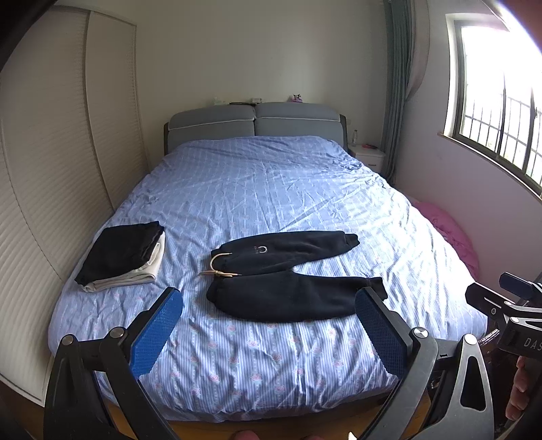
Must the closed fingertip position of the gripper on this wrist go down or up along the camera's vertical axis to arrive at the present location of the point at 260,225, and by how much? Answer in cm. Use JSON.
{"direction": "up", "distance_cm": 5.5}

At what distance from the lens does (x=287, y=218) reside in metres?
0.853

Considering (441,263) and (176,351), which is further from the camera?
(441,263)

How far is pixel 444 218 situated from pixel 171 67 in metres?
3.050

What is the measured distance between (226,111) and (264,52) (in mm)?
802

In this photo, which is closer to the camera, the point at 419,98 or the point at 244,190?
the point at 244,190

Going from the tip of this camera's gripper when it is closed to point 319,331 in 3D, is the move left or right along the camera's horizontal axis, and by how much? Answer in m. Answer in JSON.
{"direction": "right", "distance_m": 0.131}

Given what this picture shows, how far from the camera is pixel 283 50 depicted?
1592 millimetres

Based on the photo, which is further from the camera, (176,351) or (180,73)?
(180,73)

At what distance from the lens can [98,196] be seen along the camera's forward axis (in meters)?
1.311

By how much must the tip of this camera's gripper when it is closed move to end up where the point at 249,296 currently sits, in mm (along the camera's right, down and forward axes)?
(-48, 136, 392)

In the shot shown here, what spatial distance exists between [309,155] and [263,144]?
390 millimetres

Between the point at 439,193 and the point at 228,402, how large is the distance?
2107 mm

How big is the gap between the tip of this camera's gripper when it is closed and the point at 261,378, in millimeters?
414

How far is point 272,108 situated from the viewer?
1.831m

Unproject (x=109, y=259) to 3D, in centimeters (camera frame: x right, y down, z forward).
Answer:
(-53.0, 9.9, 54.9)

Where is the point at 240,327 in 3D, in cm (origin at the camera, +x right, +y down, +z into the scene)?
(-7.2, 24.9, 49.2)

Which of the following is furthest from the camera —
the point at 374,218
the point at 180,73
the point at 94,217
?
the point at 180,73

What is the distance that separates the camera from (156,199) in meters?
1.021

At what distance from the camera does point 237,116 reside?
1805mm

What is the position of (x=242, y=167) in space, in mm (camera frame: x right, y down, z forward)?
(-172, -416, 1323)

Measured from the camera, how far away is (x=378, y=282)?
0.550m

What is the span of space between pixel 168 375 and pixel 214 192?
0.863 metres

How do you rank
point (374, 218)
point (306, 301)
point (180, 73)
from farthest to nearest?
point (180, 73)
point (374, 218)
point (306, 301)

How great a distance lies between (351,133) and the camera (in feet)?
7.048

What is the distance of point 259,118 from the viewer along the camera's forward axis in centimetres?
183.4

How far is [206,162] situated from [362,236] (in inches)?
46.18
